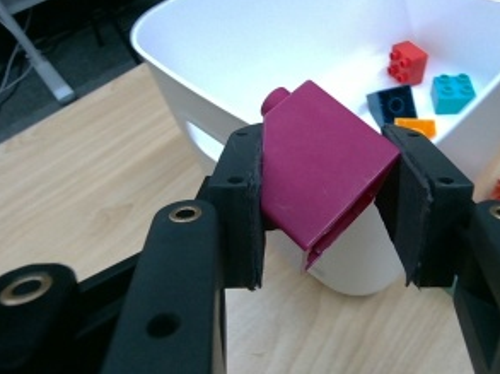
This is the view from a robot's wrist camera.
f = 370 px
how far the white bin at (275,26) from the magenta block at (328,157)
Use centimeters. 22.3 centimeters
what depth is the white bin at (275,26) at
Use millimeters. 289 millimeters
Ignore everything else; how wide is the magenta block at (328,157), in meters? 0.036 meters
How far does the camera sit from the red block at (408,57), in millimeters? 341 millimeters
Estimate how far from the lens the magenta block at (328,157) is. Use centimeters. 9.6 centimeters
